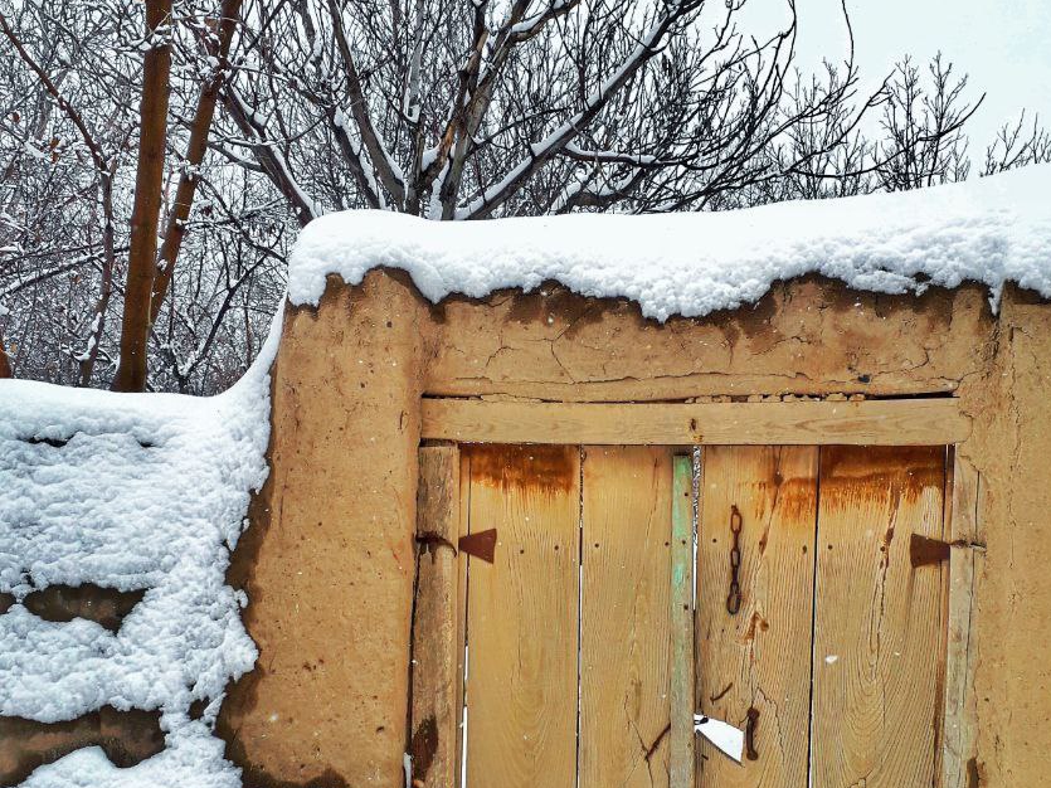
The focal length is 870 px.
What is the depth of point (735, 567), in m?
2.064
